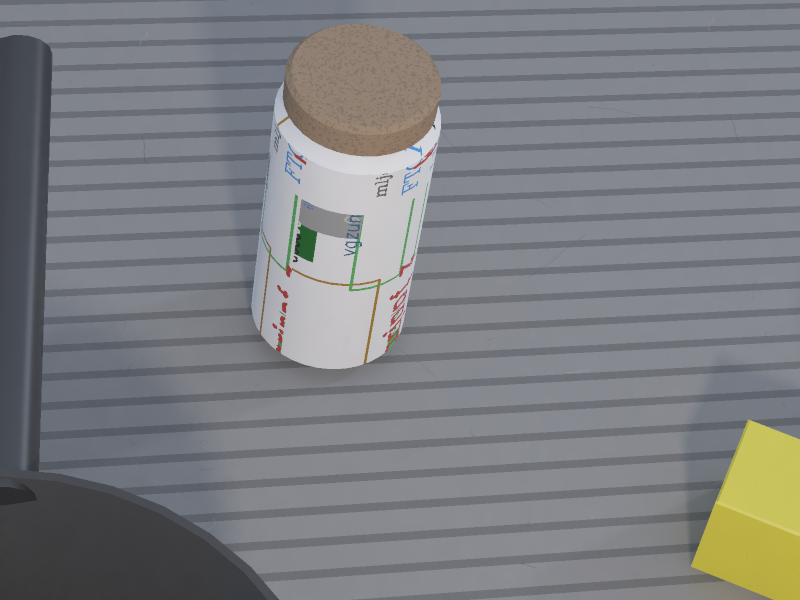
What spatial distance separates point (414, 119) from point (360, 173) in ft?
0.090

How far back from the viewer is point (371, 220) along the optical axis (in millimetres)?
866

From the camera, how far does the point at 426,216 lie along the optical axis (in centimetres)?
99.7

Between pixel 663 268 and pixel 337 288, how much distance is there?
167mm

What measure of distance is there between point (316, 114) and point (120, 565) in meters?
0.174

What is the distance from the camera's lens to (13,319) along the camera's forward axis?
2.542 ft

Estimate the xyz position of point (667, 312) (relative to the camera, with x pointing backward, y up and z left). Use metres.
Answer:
(-0.978, -0.005, -0.109)

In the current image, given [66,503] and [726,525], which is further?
[726,525]

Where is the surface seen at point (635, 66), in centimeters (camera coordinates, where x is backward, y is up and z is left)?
(-107.1, 10.4, -10.5)

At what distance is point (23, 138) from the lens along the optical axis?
809 millimetres

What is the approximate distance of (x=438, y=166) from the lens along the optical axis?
1016 mm

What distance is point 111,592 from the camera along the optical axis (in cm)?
78.5

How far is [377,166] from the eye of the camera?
84.7 centimetres

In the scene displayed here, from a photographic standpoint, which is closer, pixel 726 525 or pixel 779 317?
pixel 726 525

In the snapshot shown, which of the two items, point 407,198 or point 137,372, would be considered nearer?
point 407,198

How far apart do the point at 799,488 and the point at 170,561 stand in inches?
9.73

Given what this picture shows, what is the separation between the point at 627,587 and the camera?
888mm
